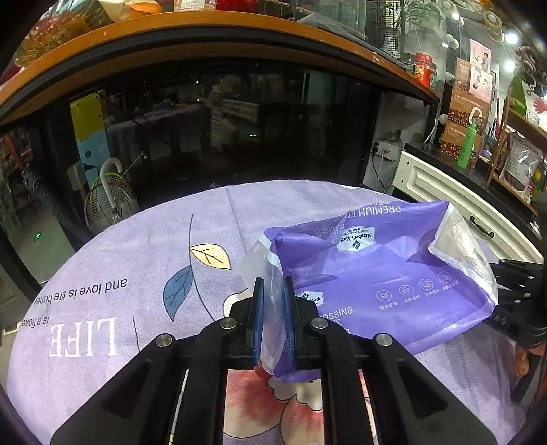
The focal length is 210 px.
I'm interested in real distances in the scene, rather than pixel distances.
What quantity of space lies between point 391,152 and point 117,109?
1.494 m

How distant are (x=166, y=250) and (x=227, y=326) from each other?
0.167m

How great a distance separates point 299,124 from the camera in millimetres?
1280

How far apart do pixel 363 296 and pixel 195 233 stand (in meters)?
0.186

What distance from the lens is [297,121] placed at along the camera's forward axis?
50.08 inches

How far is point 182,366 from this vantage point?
0.198 ft

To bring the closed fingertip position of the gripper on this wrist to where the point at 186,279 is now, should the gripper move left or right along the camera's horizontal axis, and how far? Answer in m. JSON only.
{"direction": "left", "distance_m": 0.082}

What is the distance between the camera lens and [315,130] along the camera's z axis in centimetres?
128.7

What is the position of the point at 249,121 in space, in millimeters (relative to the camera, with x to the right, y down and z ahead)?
(-174, -734, 1287)

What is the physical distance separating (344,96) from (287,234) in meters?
1.294

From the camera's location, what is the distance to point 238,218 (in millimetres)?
253

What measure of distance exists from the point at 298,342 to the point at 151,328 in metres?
0.137

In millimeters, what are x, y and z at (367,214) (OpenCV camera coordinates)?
(62, -10, 131)

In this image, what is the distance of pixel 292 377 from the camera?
89 millimetres

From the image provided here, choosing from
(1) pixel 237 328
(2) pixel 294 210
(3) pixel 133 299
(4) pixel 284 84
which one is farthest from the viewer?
(4) pixel 284 84

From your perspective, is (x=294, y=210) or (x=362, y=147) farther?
(x=362, y=147)

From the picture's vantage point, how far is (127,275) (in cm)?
17.4

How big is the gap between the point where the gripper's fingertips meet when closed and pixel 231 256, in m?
0.087

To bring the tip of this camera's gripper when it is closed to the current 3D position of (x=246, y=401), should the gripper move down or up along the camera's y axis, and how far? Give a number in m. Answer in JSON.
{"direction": "down", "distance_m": 0.081}

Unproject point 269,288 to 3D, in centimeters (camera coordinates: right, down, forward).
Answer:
(-0.3, 3.3, 11.3)

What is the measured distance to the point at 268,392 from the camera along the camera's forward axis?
11.1 centimetres

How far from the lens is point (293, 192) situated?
30.6cm

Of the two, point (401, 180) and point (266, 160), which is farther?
point (266, 160)

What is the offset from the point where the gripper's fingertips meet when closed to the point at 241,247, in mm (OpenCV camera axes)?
(-35, -15, 85)

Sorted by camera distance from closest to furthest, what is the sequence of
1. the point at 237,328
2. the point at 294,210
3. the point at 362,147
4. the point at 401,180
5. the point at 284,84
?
the point at 237,328
the point at 294,210
the point at 401,180
the point at 362,147
the point at 284,84

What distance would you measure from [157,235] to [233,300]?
0.130 metres

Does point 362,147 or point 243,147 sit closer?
point 362,147
